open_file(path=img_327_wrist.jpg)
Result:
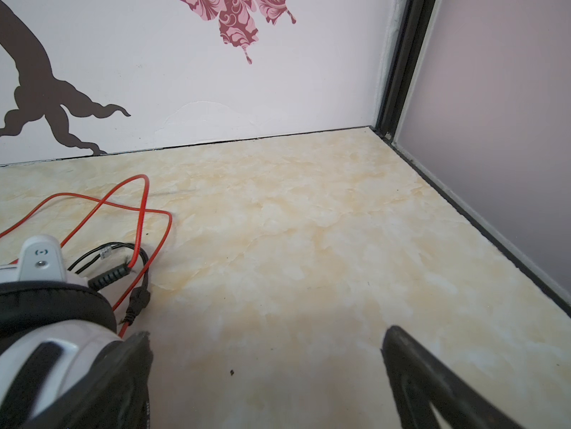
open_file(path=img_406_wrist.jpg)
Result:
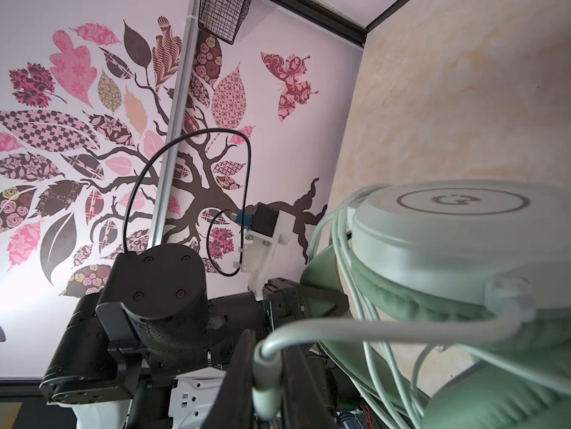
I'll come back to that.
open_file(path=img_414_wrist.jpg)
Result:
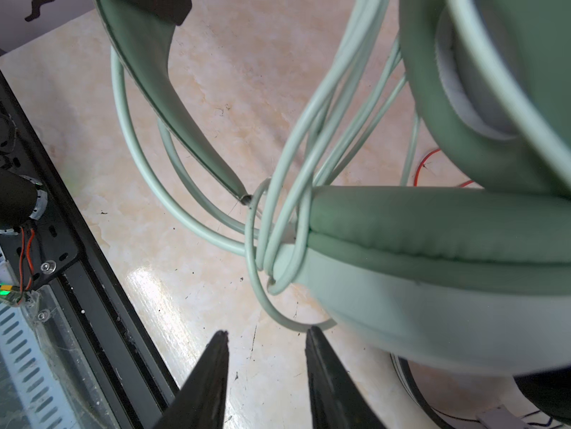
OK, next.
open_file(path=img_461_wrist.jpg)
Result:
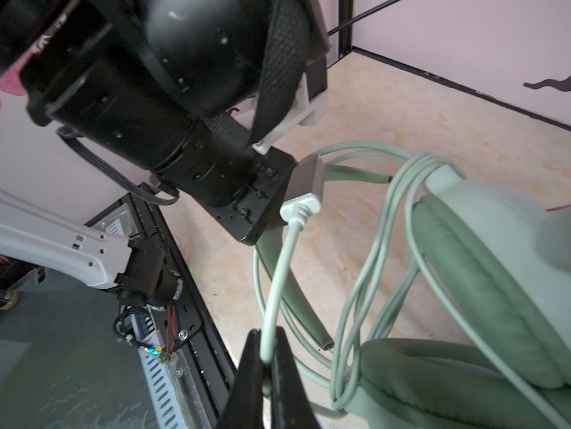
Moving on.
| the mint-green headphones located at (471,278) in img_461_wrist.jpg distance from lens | 12.1cm |
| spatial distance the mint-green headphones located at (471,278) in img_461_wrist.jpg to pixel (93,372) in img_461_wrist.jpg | 56.1cm |
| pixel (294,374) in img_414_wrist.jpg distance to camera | 27.9cm |
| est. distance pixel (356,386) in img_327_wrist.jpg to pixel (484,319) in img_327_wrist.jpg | 11.9cm |
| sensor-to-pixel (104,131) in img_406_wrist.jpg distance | 52.0cm |
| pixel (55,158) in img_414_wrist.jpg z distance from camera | 30.4cm |
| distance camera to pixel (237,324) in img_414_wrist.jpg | 28.4cm |
